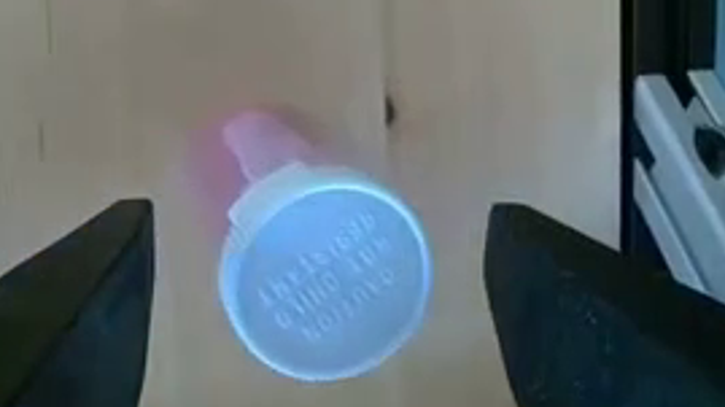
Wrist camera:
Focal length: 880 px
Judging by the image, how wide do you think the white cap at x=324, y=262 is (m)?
about 0.028 meters

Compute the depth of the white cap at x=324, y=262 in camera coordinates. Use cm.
about 11.6 centimeters

